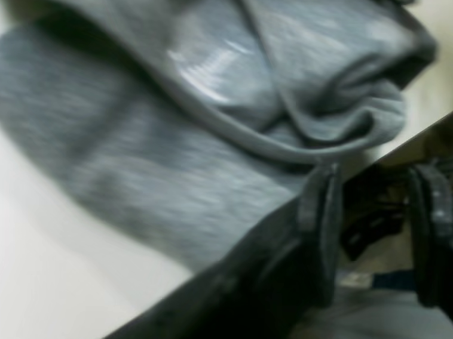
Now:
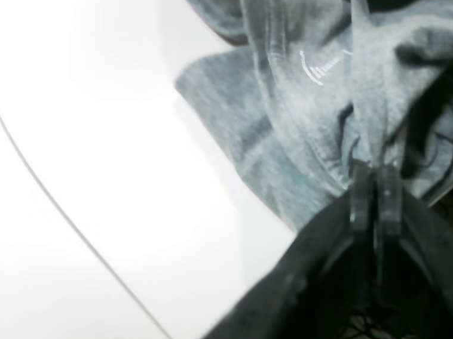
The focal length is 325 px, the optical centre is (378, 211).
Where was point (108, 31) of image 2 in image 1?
out of view
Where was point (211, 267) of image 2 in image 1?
out of view
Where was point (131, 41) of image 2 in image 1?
out of view
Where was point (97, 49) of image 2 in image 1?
out of view
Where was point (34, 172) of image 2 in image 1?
out of view
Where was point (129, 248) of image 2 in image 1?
out of view
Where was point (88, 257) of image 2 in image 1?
out of view
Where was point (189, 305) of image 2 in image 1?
out of view
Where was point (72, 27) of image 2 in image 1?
out of view
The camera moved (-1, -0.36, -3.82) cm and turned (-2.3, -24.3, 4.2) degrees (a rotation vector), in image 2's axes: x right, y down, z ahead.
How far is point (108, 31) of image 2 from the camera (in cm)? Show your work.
Match in image 1: out of view, so can't triangulate
Depth ≈ 17.5 cm
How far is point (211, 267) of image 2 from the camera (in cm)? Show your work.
Match in image 1: out of view, so can't triangulate
Depth ≈ 18.2 cm
